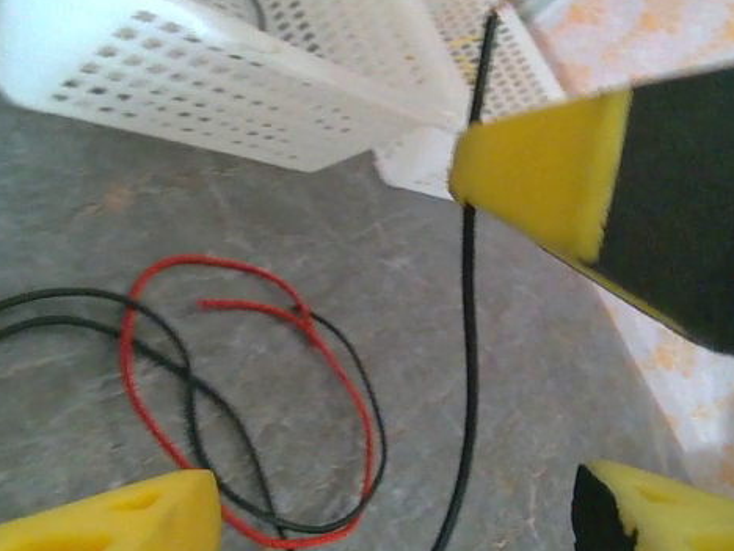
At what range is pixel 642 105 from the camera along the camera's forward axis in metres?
0.11

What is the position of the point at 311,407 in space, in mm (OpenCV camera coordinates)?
(-27, 65, 307)

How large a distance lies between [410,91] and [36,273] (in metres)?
0.24

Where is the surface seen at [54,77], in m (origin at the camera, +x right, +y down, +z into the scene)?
(-0.125, -0.079, 0.248)

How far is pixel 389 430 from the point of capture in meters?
0.34

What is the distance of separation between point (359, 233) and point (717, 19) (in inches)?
21.41

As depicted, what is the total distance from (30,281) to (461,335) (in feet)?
0.95

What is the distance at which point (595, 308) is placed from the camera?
686 mm

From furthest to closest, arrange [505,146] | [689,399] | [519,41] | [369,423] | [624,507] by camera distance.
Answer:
[689,399], [519,41], [369,423], [505,146], [624,507]

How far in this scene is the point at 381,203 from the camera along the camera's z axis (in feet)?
1.50

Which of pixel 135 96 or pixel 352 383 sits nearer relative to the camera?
pixel 135 96

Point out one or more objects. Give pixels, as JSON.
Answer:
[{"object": "red cable", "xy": [126, 361]}]

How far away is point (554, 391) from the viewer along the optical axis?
50.7 cm

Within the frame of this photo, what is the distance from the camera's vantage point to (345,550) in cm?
27.7

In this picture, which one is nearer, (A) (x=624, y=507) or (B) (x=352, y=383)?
(A) (x=624, y=507)

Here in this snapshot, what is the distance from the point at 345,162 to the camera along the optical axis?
0.45 meters

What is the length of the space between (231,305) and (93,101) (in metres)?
0.11

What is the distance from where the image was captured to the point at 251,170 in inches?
14.53
